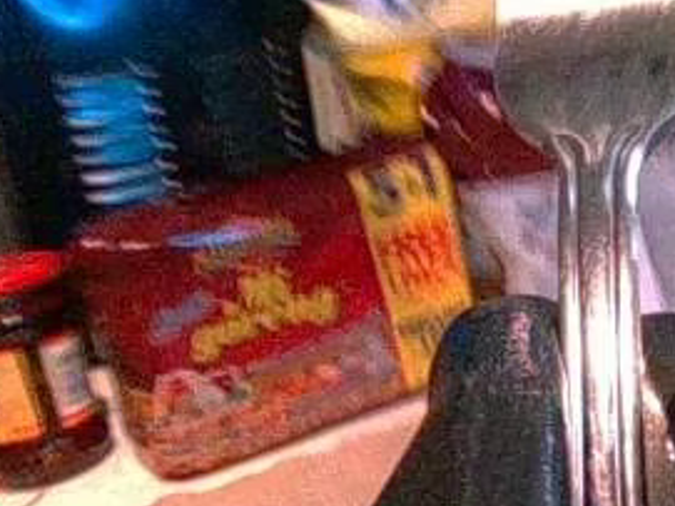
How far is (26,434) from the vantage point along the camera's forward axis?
1.580 feet

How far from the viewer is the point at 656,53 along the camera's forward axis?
4.45 inches

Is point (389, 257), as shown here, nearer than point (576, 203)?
No

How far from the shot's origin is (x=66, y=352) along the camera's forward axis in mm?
482

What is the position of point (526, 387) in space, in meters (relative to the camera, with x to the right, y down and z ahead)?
(0.015, 0.010, 0.077)

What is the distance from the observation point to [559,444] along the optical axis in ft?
0.235

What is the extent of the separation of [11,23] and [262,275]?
0.792 feet

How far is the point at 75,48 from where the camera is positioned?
60.6 cm

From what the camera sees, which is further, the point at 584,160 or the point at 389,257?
the point at 389,257

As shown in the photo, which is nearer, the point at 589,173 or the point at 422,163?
the point at 589,173

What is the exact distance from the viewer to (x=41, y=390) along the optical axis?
0.479 meters

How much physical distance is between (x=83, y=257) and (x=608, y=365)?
0.390m

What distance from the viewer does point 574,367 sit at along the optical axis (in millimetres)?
86

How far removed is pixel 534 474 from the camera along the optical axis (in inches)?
2.68

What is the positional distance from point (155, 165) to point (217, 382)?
21.3 centimetres

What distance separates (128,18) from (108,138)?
7.1 cm

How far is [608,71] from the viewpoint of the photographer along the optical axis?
11.4 centimetres

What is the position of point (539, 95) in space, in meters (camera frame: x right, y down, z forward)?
(0.024, -0.018, 0.116)

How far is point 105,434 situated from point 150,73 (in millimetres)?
229

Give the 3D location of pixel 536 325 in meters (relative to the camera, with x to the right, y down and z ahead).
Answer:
(0.018, 0.007, 0.090)

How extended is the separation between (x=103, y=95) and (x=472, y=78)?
235mm
